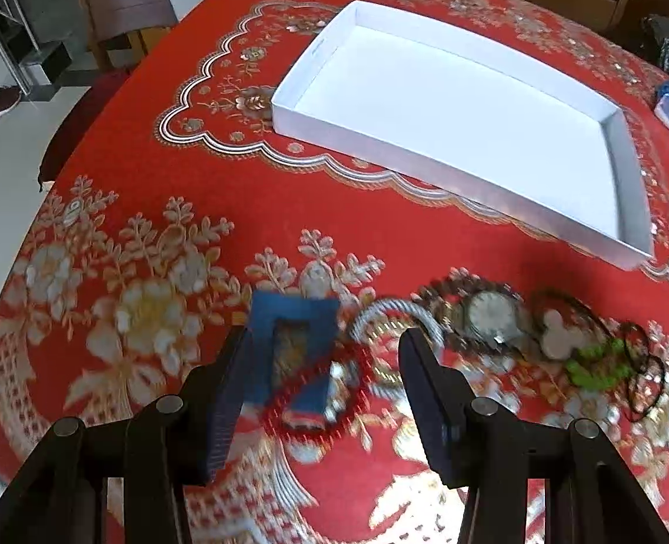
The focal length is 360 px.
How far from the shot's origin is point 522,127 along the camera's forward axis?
11.80 inches

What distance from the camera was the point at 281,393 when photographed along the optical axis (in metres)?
0.169

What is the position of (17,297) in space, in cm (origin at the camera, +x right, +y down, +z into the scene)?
(-25.0, 2.5, 20.6)

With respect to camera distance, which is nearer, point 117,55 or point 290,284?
point 290,284

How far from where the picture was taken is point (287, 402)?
172mm

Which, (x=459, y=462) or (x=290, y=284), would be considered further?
(x=290, y=284)

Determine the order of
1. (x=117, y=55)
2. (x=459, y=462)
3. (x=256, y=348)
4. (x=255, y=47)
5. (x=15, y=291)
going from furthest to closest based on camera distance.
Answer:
1. (x=117, y=55)
2. (x=255, y=47)
3. (x=15, y=291)
4. (x=256, y=348)
5. (x=459, y=462)

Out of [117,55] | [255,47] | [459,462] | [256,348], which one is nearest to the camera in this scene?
[459,462]

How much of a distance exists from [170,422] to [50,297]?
0.731ft

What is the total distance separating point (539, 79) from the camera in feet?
1.051

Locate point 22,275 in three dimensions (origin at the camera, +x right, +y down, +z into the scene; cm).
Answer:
(-25.1, 0.7, 21.3)

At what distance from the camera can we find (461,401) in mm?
84

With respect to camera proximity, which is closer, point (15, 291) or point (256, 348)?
point (256, 348)

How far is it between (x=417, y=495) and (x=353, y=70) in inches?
13.82

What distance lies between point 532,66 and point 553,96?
4.5 centimetres

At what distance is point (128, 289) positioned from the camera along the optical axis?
218 millimetres

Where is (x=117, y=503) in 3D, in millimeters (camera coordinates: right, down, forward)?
(-133, 148, 163)

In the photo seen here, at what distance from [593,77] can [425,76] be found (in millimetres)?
313

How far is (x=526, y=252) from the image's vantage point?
24.9 centimetres

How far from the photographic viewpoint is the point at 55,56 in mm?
1301

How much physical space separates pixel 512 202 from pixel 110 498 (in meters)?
0.342

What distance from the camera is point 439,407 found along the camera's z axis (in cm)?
8.3
